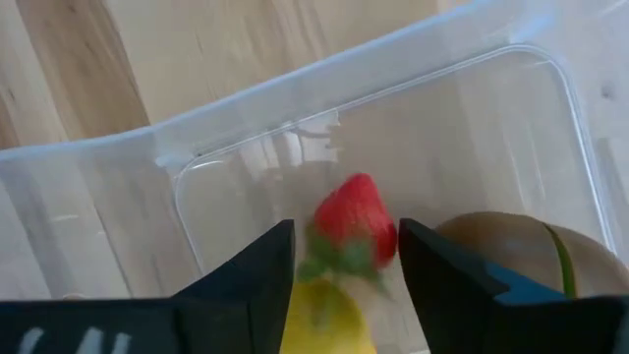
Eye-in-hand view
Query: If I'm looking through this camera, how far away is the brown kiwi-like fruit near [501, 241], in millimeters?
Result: 99
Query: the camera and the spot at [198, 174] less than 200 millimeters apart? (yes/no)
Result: yes
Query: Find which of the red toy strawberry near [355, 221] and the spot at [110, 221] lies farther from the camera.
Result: spot at [110, 221]
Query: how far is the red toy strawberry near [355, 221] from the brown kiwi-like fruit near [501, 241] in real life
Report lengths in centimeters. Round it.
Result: 5
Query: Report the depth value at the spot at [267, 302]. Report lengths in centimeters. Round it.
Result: 7
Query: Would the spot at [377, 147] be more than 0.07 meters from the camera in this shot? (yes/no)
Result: yes
